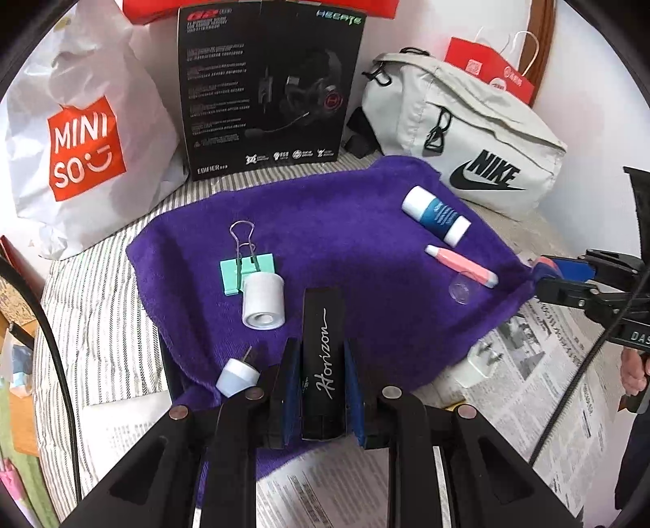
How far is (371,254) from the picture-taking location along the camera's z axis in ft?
0.752

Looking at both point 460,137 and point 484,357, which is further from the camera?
point 460,137

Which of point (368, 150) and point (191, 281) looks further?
point (368, 150)

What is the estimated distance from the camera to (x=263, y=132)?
0.263 m

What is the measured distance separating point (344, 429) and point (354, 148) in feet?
1.281

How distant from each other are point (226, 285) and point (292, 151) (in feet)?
0.716

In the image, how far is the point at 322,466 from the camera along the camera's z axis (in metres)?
0.127

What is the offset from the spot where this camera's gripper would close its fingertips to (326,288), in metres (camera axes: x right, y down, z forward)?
(0.003, -0.031, 0.007)

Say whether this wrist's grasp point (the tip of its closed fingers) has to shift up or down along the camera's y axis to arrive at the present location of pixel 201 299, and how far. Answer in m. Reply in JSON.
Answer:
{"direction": "up", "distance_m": 0.022}

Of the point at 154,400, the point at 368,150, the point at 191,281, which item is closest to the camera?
the point at 154,400

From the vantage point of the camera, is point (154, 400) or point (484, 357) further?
point (484, 357)

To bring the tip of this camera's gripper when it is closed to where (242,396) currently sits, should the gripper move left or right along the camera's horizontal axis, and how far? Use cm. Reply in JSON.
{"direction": "left", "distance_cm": 2.7}

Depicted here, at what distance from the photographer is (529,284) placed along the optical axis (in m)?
0.191

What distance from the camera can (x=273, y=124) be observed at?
0.259 m

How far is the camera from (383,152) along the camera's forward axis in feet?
1.153

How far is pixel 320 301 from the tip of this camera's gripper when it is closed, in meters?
0.025

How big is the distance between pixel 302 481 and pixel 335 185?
10.42 inches

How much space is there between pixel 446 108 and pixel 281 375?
352mm

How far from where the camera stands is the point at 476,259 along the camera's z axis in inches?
9.81

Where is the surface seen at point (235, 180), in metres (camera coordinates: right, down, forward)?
(-0.109, -0.129, 0.287)

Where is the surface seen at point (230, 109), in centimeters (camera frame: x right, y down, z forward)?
(-10.3, -19.7, 22.1)

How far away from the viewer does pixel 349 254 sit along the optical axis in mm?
226

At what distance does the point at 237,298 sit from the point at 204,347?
0.159 ft

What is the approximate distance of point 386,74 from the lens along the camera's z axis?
0.870 feet

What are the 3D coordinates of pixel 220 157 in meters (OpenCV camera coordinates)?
(-0.126, -0.157, 0.268)

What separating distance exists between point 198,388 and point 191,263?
0.111 metres

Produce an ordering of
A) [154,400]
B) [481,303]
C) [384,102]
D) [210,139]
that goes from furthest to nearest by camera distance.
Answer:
[384,102]
[210,139]
[481,303]
[154,400]
